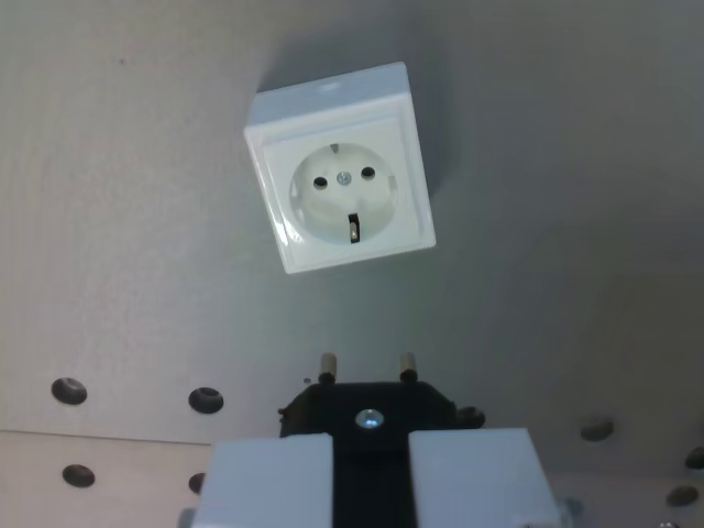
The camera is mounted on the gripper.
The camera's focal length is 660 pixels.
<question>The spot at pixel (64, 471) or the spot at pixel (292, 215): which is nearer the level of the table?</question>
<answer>the spot at pixel (64, 471)</answer>
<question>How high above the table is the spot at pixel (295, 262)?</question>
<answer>5 centimeters</answer>
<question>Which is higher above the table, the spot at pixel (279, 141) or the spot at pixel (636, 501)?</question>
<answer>the spot at pixel (279, 141)</answer>
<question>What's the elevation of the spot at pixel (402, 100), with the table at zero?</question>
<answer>4 centimeters</answer>
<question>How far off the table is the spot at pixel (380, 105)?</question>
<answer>5 centimeters</answer>
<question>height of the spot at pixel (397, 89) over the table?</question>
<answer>4 centimeters</answer>
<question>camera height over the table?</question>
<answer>27 centimeters</answer>
